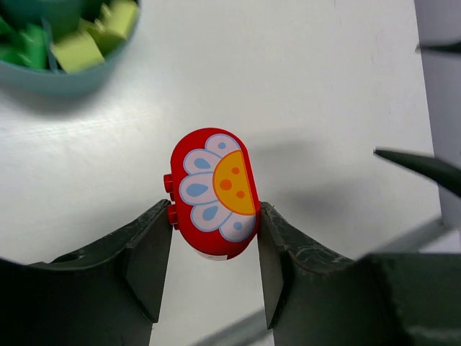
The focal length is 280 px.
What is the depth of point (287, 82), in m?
0.440
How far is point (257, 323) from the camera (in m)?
0.412
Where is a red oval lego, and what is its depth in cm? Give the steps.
Position in the image: (218, 208)
Opposite edges: (209, 128), (222, 259)
Apparent span = sqrt((222 - 209)^2 + (259 - 128)^2) = 132 px
Real span ≈ 6.4 cm
Depth = focal length * real span / apparent span = 280 * 6.4 / 132 = 13.6 cm
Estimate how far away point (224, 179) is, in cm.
13.5
